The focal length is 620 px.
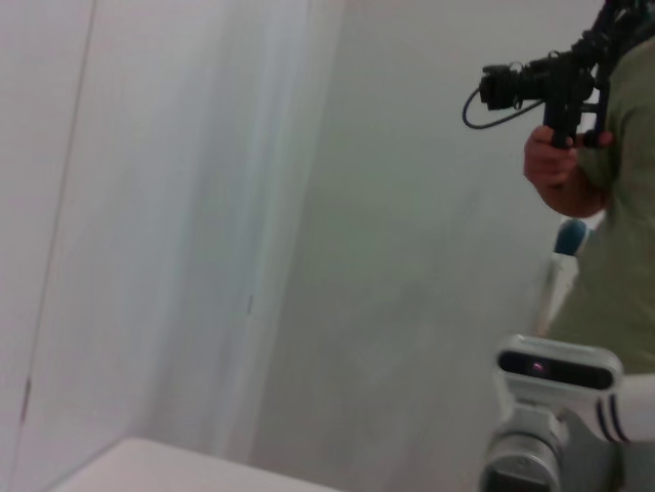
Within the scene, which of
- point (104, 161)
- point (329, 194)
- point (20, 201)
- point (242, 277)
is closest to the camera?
point (20, 201)

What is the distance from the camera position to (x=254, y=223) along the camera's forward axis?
4.107 feet

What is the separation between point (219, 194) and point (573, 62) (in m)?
0.55

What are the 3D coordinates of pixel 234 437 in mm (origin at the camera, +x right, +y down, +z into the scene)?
(-202, 441, 1470)

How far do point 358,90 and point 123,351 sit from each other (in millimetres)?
1122

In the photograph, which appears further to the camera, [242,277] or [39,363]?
[242,277]

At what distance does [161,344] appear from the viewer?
2.985 feet

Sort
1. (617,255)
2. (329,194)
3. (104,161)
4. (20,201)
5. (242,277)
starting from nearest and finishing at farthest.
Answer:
1. (20,201)
2. (104,161)
3. (617,255)
4. (242,277)
5. (329,194)

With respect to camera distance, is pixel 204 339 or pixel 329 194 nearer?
pixel 204 339

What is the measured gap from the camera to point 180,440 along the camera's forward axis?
108.4cm

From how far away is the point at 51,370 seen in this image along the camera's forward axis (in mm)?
642

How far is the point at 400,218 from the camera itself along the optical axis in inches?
68.03

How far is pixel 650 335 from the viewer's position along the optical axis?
886 millimetres

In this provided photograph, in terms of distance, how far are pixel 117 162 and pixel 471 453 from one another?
4.744 ft

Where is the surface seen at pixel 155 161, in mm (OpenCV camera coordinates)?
(-200, -106, 756)

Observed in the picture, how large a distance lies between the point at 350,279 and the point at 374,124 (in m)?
0.43

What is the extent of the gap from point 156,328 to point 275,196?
561mm

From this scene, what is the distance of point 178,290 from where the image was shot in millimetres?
926

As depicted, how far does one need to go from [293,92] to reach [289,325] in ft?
2.27

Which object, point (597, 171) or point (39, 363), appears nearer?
point (39, 363)

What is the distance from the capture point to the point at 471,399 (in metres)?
1.76

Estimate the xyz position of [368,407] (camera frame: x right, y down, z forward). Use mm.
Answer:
(135, 446, 1764)

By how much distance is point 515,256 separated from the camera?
1.73 metres
